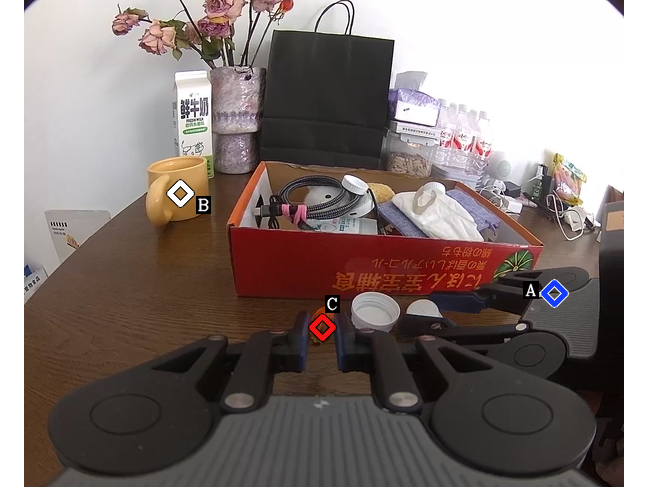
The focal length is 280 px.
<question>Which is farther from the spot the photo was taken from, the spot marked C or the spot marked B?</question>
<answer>the spot marked B</answer>
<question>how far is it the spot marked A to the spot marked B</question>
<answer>42.7 cm</answer>
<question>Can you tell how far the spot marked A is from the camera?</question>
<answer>14.2 cm</answer>
